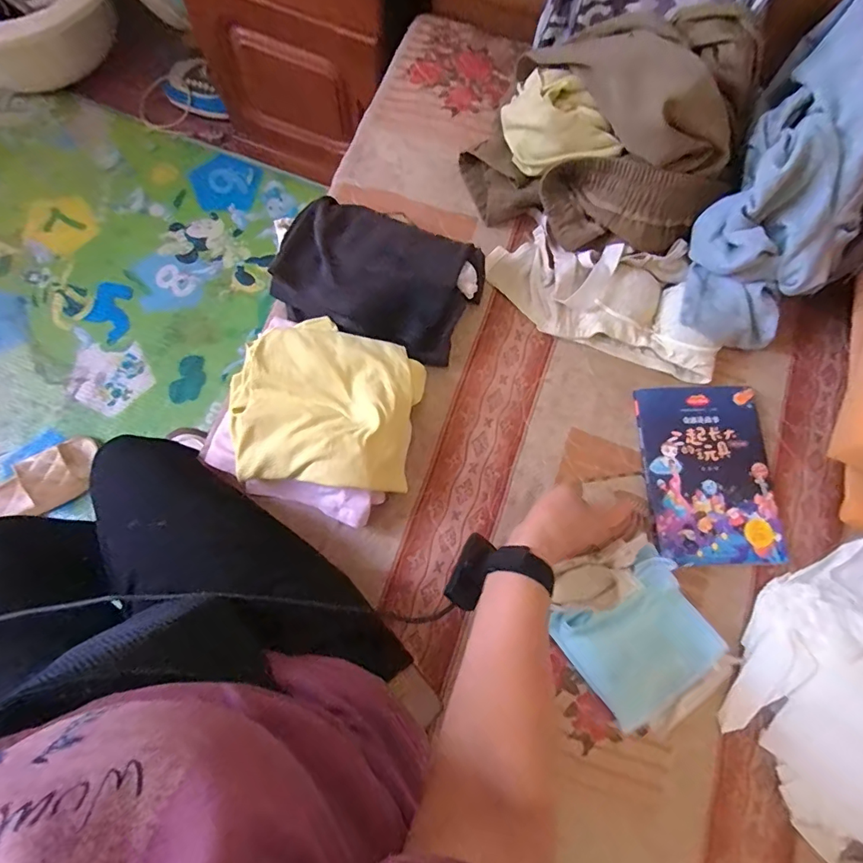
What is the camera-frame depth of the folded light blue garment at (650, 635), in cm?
50.9
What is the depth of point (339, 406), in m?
0.516
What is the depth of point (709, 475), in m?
0.567
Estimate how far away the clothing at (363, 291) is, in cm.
59.1
